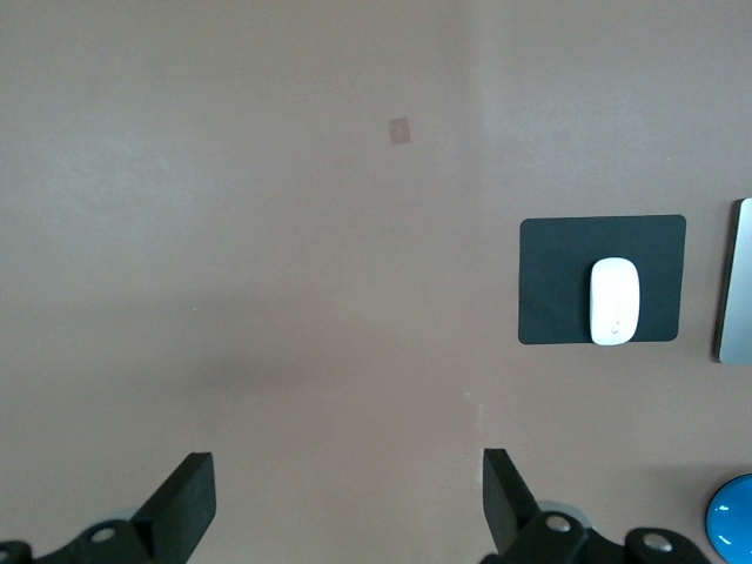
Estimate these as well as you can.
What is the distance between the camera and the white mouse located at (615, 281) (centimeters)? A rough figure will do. 56 centimeters
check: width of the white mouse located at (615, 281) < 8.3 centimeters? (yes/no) Yes
